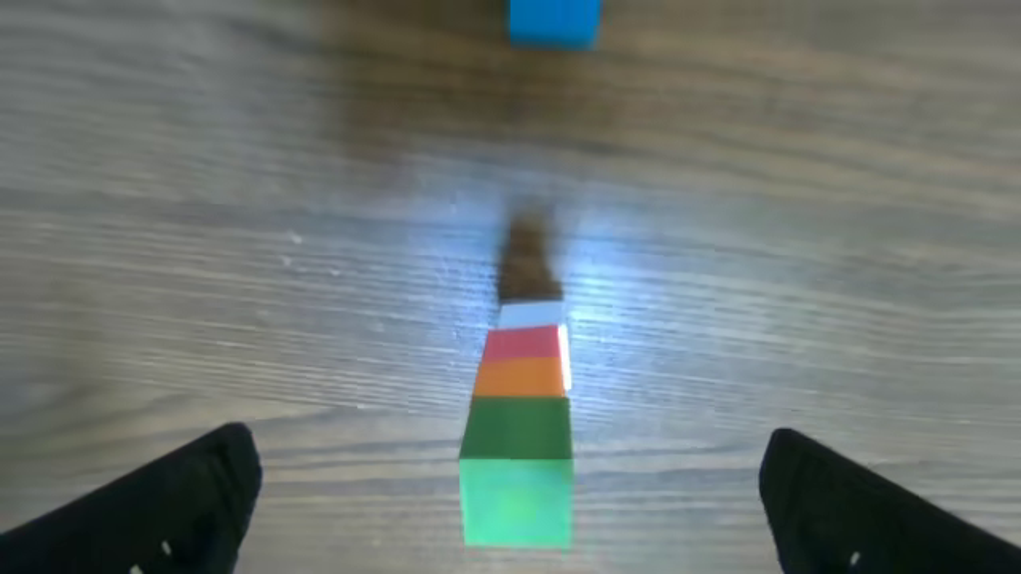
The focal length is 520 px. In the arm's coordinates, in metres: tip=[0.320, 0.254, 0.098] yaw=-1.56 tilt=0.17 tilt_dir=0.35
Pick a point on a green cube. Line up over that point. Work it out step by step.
Green cube: at (516, 491)
Where the gripper would land: (529, 272)
Offset right in the picture: about 0.002 m
Offset up in the picture: about -0.024 m
Picture right, in the arm's axes = (cos(yaw), sin(yaw)) = (cos(-1.56), sin(-1.56)) = (0.011, -1.000)
Picture up, in the arm's axes = (-sin(yaw), cos(yaw)) = (1.000, 0.011)
Move = offset right * picture right + offset up * picture up = 0.002 * (0.011, -1.000) + (-0.024) * (1.000, 0.011) = (-0.024, -0.002) m
Target = tip + move = (0.320, 0.254) + (-0.024, -0.002) = (0.296, 0.252) m
Distance to move = sqrt((-0.024)^2 + (-0.002)^2) = 0.024 m
Lined up already (within 0.02 m)? 0.024 >= 0.02, so no
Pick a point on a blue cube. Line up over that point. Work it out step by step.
Blue cube: at (559, 32)
Where the gripper would land: (529, 272)
Offset right in the picture: about 0.007 m
Offset up in the picture: about 0.085 m
Picture right, in the arm's axes = (cos(yaw), sin(yaw)) = (cos(-1.56), sin(-1.56)) = (0.011, -1.000)
Picture up, in the arm's axes = (-sin(yaw), cos(yaw)) = (1.000, 0.011)
Move = offset right * picture right + offset up * picture up = 0.007 * (0.011, -1.000) + 0.085 * (1.000, 0.011) = (0.085, -0.006) m
Target = tip + move = (0.320, 0.254) + (0.085, -0.006) = (0.405, 0.248) m
Distance to move = sqrt(0.085^2 + (-0.006)^2) = 0.085 m
Lined up already (within 0.02 m)? 0.085 >= 0.02, so no
